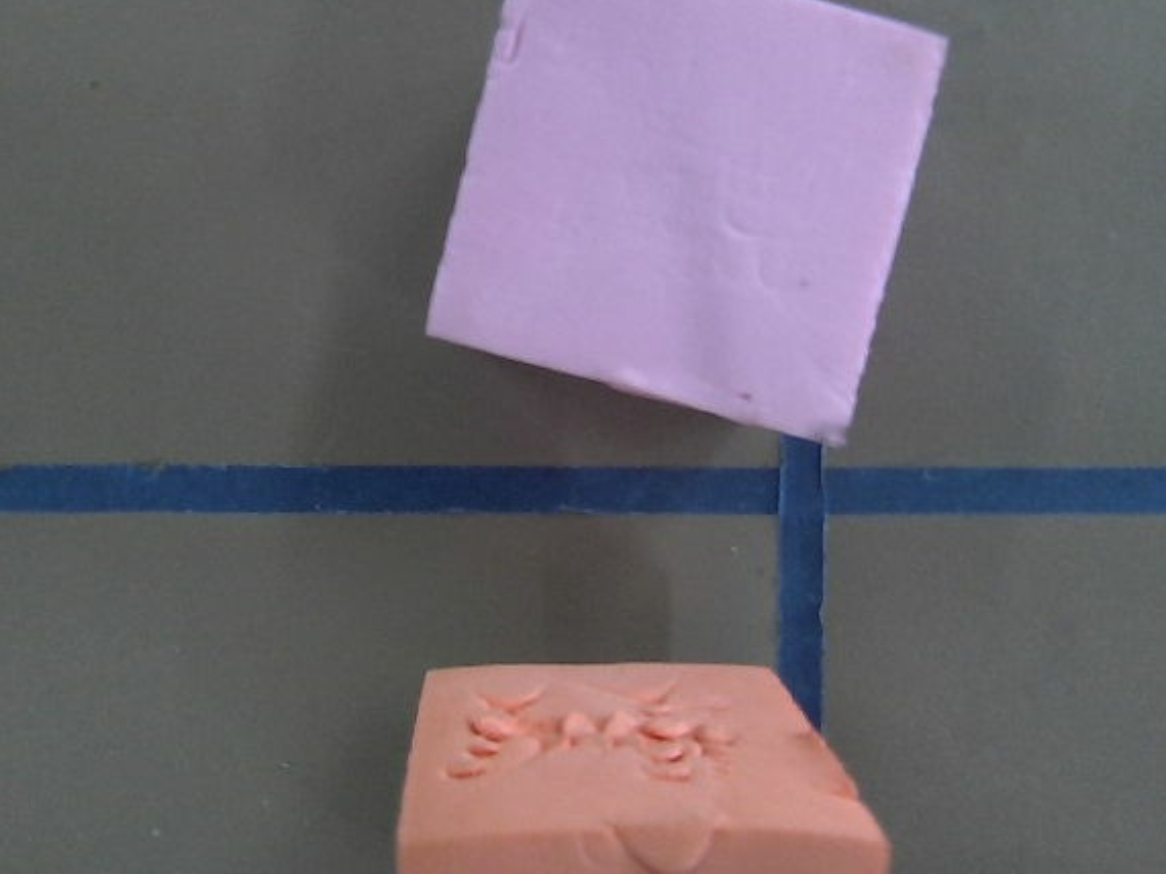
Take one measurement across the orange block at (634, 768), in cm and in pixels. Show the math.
Actual span ≈ 5.7 cm
Opposite edges: (409, 768), (842, 768)
Apparent span = 842 - 409 = 433 px
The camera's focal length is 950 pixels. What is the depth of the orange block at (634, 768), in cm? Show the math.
Distance from the camera = focal length × actual span / apparent span = 950 × 5.7 / 433 = 12.5 cm
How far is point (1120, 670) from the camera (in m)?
0.196
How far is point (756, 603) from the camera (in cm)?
19.4
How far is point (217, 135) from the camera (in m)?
0.187
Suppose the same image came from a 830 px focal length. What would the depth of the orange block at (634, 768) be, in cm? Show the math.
Distance from the camera = focal length × actual span / apparent span = 830 × 5.7 / 433 = 10.9 cm
